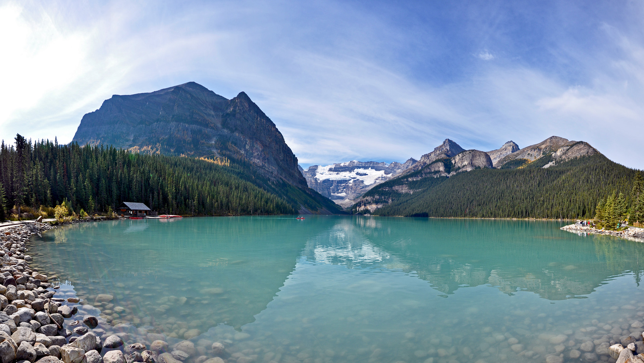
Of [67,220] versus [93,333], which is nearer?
[93,333]

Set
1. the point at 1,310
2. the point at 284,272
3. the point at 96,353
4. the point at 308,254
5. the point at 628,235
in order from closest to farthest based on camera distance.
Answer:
1. the point at 96,353
2. the point at 1,310
3. the point at 284,272
4. the point at 308,254
5. the point at 628,235

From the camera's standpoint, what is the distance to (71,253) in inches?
1064

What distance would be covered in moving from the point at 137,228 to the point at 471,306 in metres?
62.3

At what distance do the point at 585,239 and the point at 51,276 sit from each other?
235ft

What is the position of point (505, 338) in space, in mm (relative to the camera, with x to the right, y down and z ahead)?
(6840, 5864, 11398)

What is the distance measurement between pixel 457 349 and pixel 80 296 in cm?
1687

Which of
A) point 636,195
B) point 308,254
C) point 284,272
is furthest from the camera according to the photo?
point 636,195

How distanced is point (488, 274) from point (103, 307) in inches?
954

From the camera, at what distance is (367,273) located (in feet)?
76.3

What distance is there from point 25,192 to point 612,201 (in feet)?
445

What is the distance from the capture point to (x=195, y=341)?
34.2ft

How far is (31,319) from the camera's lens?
32.9ft

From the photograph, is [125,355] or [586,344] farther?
[586,344]

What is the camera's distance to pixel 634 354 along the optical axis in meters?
9.62

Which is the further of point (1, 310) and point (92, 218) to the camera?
point (92, 218)

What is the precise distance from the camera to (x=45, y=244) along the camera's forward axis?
3194cm

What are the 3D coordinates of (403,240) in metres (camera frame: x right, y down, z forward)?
(13.54, 9.78, 51.06)

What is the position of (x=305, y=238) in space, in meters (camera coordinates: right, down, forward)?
(-2.74, 9.26, 49.47)

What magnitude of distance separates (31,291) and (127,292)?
3.82 m

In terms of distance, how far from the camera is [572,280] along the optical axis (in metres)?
21.4

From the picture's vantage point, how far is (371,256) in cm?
3184

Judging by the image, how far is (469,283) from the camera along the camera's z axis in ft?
66.6
